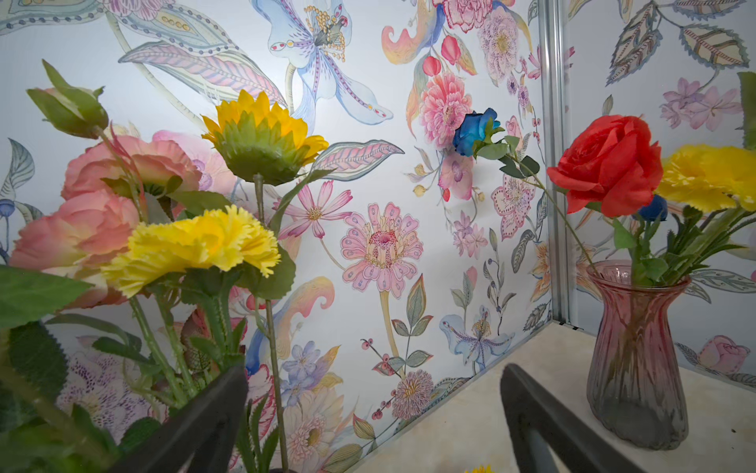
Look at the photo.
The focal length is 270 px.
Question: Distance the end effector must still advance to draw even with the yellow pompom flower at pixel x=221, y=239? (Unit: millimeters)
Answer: About 50mm, forward only.

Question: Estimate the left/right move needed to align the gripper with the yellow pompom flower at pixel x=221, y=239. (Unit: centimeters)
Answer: Probably 7.4cm to the left.

